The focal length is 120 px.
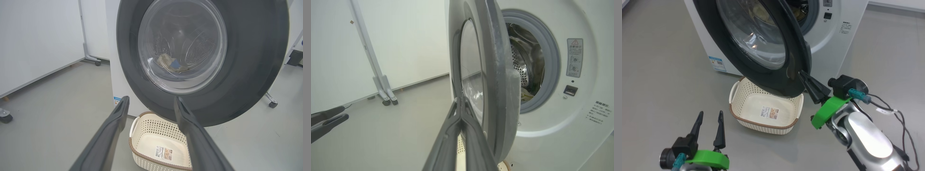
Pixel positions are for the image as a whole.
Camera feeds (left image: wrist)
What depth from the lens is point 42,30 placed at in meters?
0.844

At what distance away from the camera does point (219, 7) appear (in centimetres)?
34.2

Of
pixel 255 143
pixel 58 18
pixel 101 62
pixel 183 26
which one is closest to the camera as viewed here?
pixel 183 26

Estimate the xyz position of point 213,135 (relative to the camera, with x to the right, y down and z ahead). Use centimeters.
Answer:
(33.0, 27.9, 60.2)

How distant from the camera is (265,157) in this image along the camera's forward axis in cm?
55.5

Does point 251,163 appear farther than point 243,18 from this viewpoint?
Yes

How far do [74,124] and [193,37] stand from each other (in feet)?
2.438

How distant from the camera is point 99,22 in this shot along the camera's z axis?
3.921ft

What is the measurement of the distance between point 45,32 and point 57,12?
211 mm

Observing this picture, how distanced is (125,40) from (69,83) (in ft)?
2.608

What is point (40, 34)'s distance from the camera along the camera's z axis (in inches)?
32.96

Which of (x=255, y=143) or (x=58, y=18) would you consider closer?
(x=255, y=143)

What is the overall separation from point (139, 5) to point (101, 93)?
697mm

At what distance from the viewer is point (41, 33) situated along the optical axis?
84.8cm

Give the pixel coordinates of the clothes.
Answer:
(171, 64)

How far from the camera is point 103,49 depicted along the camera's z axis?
135.6cm

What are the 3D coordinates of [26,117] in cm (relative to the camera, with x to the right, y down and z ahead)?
(-72.9, 20.3, 63.3)

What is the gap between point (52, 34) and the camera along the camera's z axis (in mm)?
934
